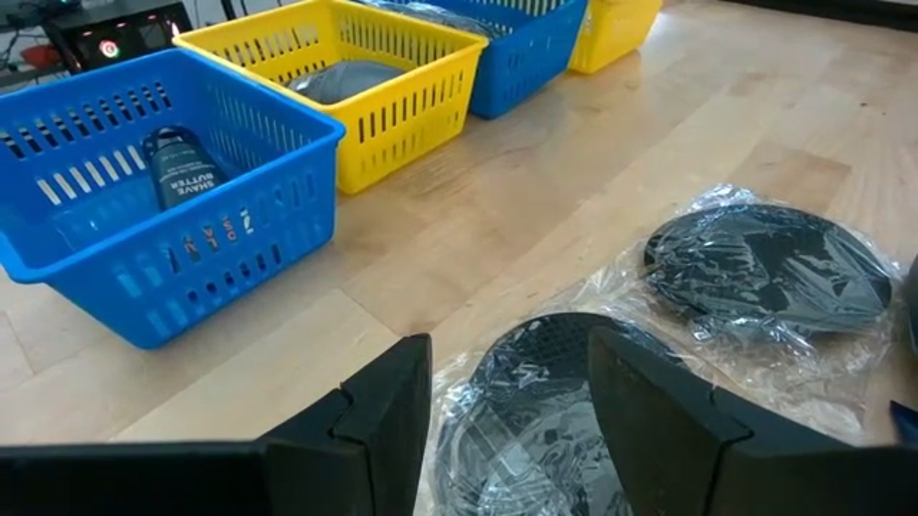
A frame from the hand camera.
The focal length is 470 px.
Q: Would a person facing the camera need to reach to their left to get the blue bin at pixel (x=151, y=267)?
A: no
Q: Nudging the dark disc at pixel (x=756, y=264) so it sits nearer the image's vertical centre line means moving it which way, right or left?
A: left
